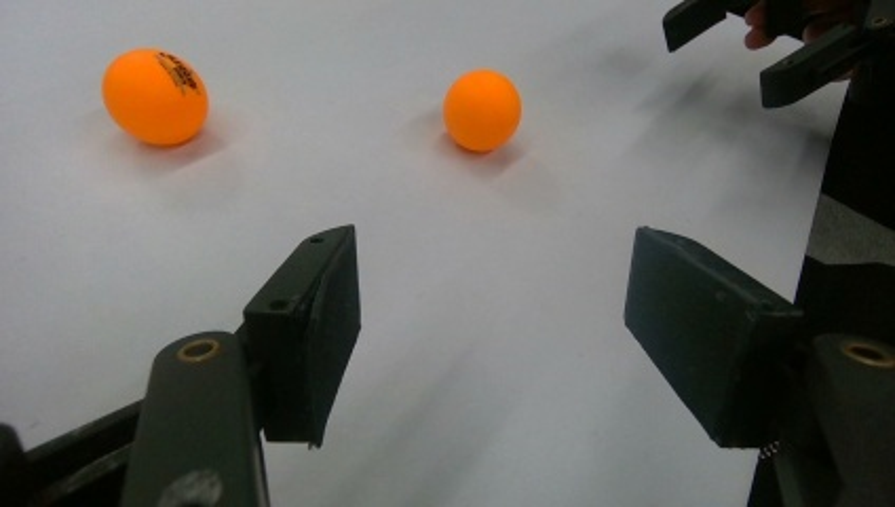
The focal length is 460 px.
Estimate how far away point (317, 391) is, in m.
0.08
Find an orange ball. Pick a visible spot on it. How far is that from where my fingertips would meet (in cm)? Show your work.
Where the fingertips would meet: pixel (488, 261), depth ≈ 11.2 cm
Orange ball: pixel (153, 87), depth ≈ 18.8 cm
Ahead = object depth − fingertip depth = 18.8 − 11.2 = 7.6 cm
Right of the fingertips ≈ -13.2 cm
Down from the fingertips ≈ -7.1 cm
Distance = √(ahead² + right² + down²) = √(7.6² + (-13.2)² + (-7.1)²) = 16.8 cm
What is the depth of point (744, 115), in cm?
32.4
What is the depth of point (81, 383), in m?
0.14
